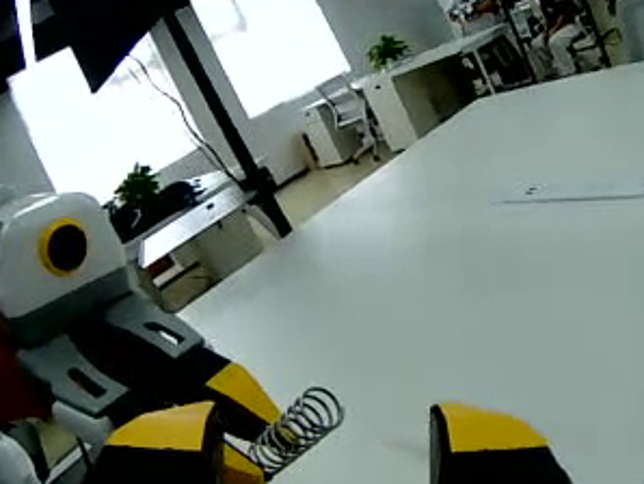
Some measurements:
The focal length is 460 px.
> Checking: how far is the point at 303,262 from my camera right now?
The point at 303,262 is at a depth of 73.9 centimeters.
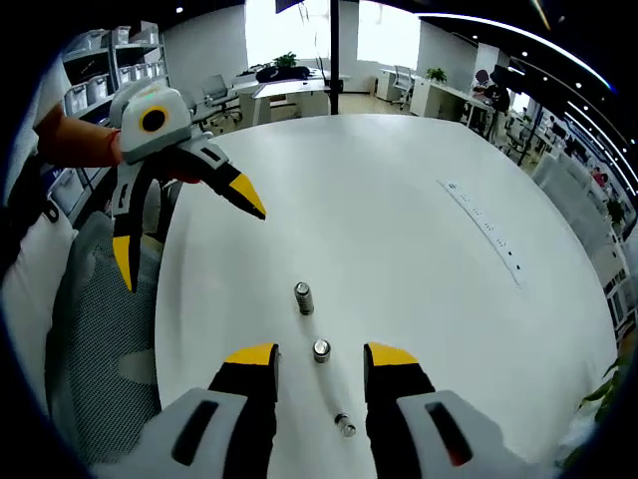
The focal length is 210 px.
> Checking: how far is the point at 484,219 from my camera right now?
The point at 484,219 is at a depth of 33.0 centimeters.
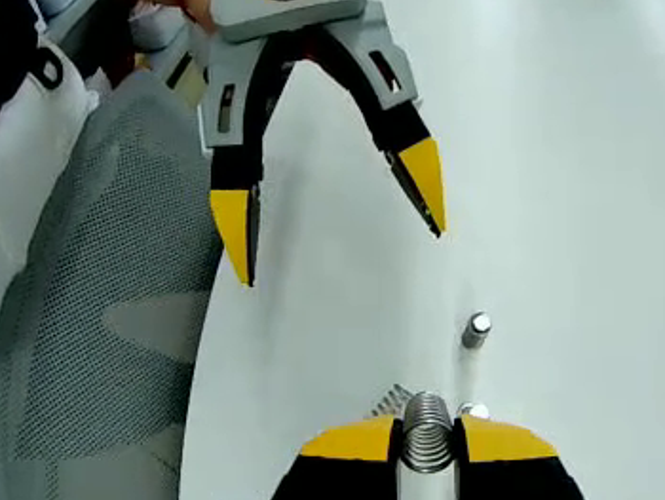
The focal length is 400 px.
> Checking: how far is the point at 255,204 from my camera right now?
The point at 255,204 is at a depth of 20.6 centimeters.
